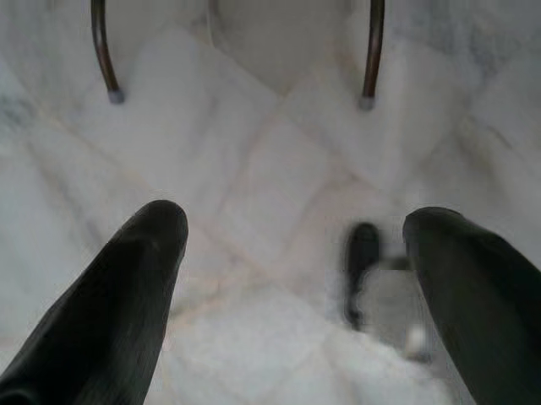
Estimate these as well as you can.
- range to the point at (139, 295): 6.7 cm
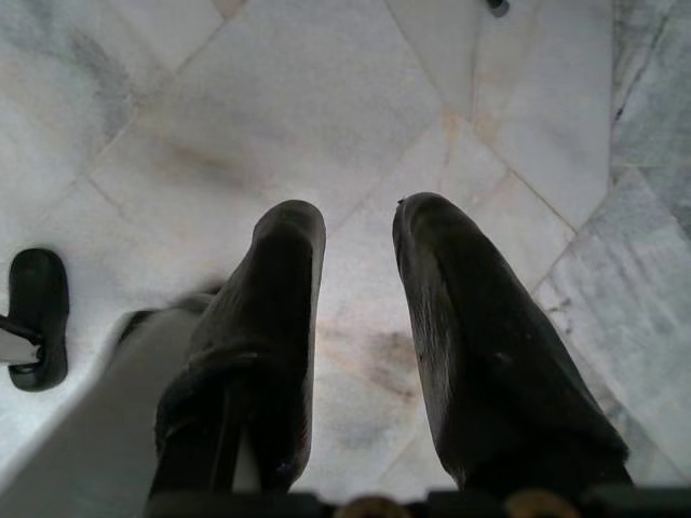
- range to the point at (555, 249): 74.9 cm
